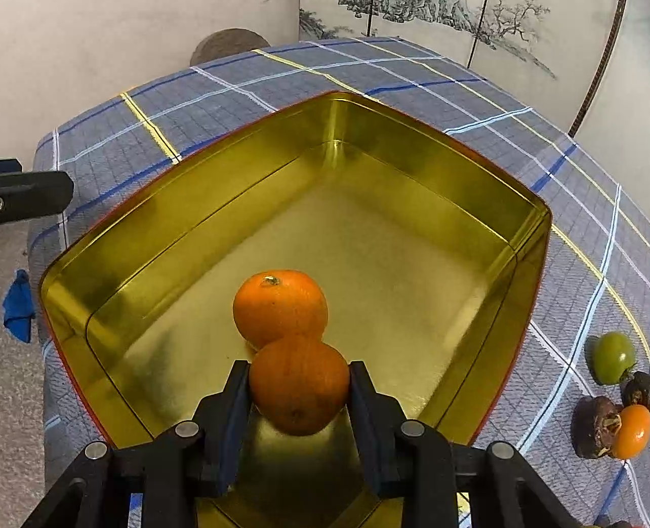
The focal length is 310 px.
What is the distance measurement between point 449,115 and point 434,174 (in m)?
0.172

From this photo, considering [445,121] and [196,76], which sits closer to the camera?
[445,121]

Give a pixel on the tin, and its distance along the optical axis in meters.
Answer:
[523, 220], 0.172 meters

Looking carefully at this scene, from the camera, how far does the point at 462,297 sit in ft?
0.556

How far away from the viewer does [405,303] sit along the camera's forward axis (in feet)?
0.536

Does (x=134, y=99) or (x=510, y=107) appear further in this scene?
(x=510, y=107)

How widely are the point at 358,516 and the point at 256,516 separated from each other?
44 millimetres

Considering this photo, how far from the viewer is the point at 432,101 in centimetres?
33.4

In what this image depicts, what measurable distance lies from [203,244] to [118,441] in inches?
4.86

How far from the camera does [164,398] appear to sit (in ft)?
0.399

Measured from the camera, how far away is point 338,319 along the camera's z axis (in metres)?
0.155

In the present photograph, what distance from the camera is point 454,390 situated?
13.6 centimetres

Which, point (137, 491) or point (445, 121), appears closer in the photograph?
point (137, 491)

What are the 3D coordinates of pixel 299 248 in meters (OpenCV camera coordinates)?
(-0.015, -0.009, 0.178)

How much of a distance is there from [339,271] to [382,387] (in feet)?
0.221

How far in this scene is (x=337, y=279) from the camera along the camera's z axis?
169mm

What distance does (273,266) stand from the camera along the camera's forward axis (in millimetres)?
170

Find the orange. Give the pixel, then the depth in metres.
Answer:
(281,307), 0.118 metres

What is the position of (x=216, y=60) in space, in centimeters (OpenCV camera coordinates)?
(-15.8, -32.1, 38.6)
